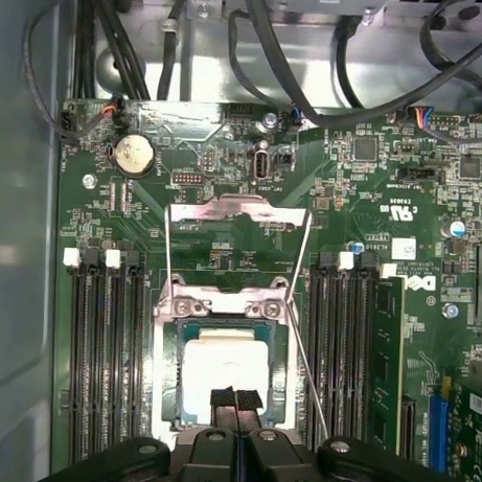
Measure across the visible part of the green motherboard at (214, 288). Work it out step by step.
Real span ≈ 22.7 cm
Edge pixels: (57, 285), (476, 293)
Apparent span = √((476 - 57)² + (293 - 285)²) = 419 px
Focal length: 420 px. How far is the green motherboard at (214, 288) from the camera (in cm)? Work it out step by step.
Distance = focal length × real span / apparent span = 420 × 22.7 / 419 = 22.8 cm
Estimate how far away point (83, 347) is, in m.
0.216
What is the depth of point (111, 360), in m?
0.218
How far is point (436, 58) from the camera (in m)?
0.213
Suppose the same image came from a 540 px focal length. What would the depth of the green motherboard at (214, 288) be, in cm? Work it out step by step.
Distance = focal length × real span / apparent span = 540 × 22.7 / 419 = 29.3 cm
